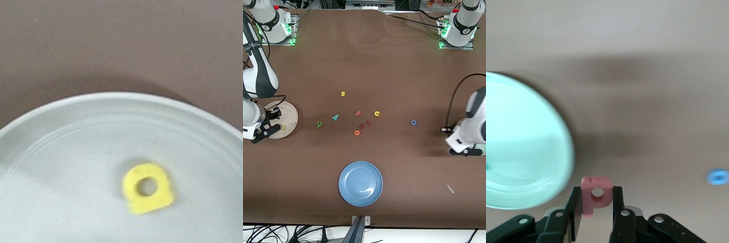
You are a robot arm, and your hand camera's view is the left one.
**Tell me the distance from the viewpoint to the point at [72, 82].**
Approximately 9.5 in.

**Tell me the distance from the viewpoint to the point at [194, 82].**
Approximately 9.2 in.

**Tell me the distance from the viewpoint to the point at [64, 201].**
Approximately 10.0 in.

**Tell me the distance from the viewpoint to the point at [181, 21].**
Approximately 8.9 in.

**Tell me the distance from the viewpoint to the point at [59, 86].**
Approximately 9.5 in.

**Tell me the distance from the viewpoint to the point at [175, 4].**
Approximately 8.9 in.

